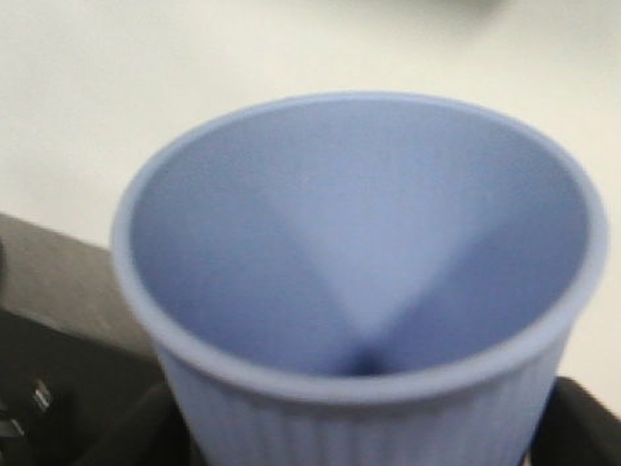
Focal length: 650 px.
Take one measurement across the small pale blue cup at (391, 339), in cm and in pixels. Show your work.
Physical span ≈ 6.0 cm
Edge pixels: (154, 339), (565, 339)
Span in the image = 565 - 154 = 411 px
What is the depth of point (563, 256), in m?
0.122
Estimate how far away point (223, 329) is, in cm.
15.1
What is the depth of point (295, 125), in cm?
16.0
